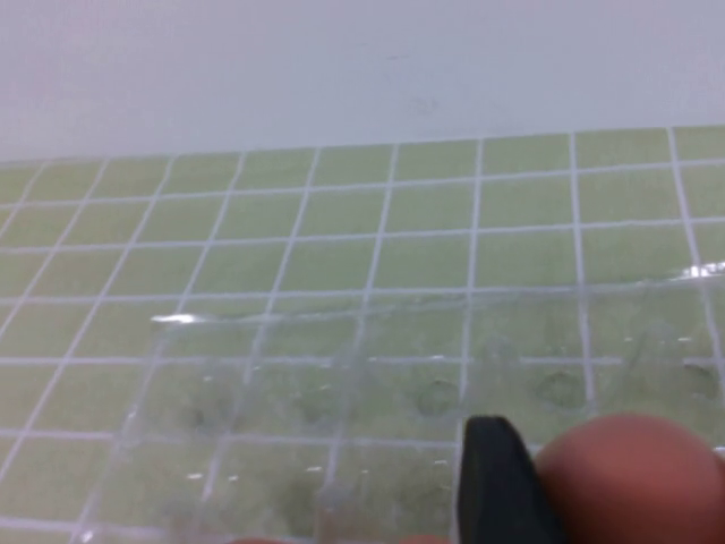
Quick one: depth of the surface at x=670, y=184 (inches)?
roughly 13.7 inches
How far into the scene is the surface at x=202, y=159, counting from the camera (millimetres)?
roughly 441 millimetres
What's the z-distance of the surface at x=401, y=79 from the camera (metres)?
roughly 0.370 metres
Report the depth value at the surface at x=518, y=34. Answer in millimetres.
roughly 334 millimetres
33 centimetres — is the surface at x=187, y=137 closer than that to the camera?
no
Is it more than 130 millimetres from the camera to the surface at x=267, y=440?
yes
